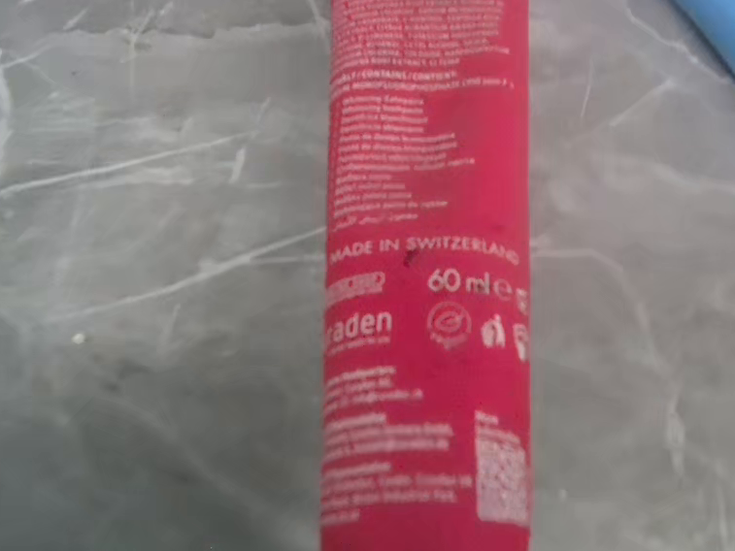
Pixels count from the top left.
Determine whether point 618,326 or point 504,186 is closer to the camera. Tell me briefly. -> Point 504,186, I think.
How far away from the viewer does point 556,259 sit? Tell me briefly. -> Roughly 184 mm.
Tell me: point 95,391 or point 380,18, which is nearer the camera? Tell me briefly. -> Point 380,18 is closer to the camera.
